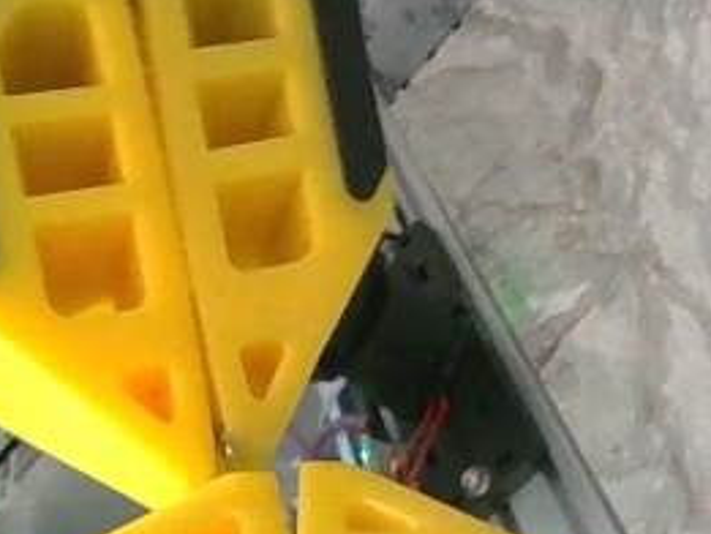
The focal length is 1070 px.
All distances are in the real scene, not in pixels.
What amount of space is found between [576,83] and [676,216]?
0.431ft

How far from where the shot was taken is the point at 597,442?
19.31 inches

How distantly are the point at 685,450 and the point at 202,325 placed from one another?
37.9cm

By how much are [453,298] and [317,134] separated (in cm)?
47.0

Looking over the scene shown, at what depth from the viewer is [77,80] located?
11.6 centimetres

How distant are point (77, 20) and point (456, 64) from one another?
0.629 meters

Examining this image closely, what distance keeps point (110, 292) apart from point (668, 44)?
506 mm

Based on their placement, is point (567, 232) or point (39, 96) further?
point (567, 232)

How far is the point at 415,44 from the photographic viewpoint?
32.82 inches

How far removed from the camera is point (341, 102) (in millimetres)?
120

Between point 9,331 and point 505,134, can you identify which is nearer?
point 9,331

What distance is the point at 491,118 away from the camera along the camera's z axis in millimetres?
661

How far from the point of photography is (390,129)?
74.5cm

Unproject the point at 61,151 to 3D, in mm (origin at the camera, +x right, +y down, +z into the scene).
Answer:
(-31, -12, 110)

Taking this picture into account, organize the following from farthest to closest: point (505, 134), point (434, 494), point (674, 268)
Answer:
point (505, 134), point (434, 494), point (674, 268)

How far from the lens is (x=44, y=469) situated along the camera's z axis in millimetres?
947

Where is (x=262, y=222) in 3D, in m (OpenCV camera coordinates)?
(-0.010, -0.005, 0.120)

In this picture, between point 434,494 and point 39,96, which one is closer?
point 39,96

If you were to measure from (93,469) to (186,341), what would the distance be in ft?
0.065

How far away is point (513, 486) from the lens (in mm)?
516

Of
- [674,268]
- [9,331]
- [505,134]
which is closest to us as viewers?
[9,331]

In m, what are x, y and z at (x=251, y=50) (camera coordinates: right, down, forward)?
(-0.012, -0.024, 0.116)

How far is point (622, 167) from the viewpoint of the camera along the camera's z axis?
1.820ft
